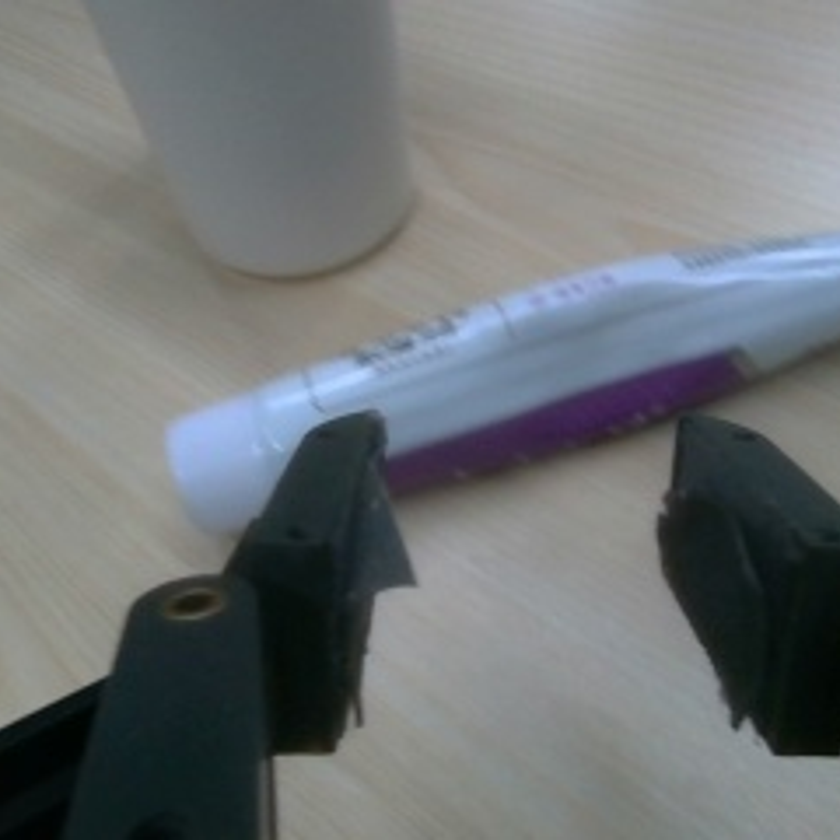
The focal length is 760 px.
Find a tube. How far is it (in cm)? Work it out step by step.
Location: (565, 362)
Endpoints: (586, 270), (633, 424)
Span in the image = sqrt((633 - 586)**2 + (424 - 270)**2) = 161 px
Physical span ~ 3.6 cm
Depth = focal length * physical span / span in the image = 760 * 3.6 / 161 = 17.0 cm
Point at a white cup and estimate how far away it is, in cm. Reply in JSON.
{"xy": [253, 78], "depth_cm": 16.7}
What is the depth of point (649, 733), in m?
0.14
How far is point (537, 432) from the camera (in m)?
0.17
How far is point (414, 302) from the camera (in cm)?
21.3
